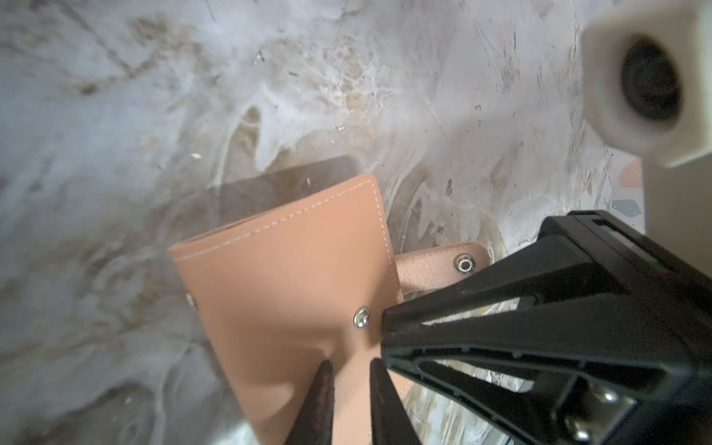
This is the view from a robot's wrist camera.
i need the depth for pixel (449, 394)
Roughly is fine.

10 centimetres

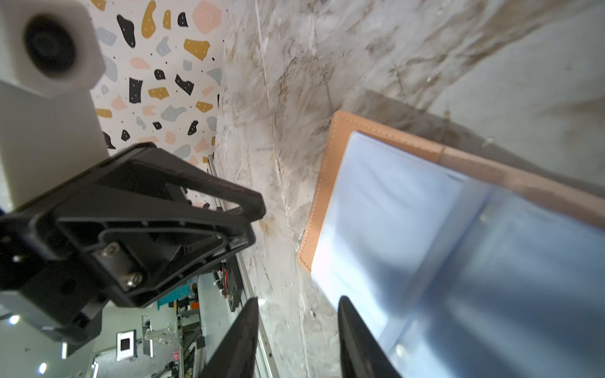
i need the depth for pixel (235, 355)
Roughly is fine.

6 centimetres

